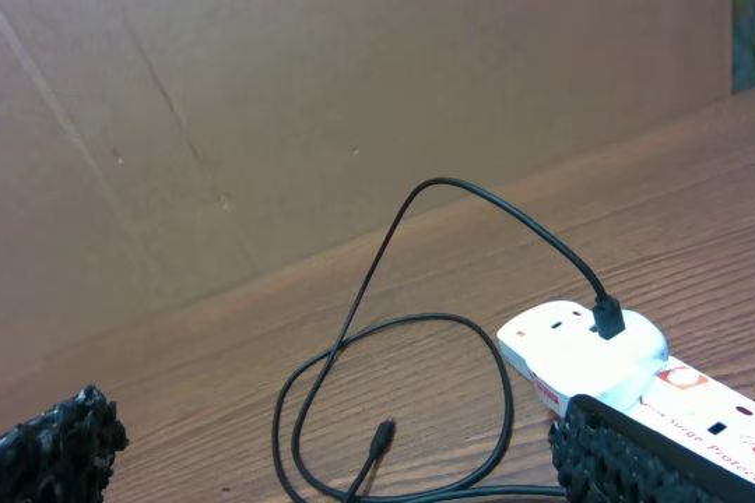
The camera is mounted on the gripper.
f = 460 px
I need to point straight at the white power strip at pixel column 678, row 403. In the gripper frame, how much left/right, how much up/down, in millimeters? Shift 170 millimeters right and 95 millimeters down.
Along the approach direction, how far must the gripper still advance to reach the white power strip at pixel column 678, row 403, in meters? About 0.105 meters, forward only.
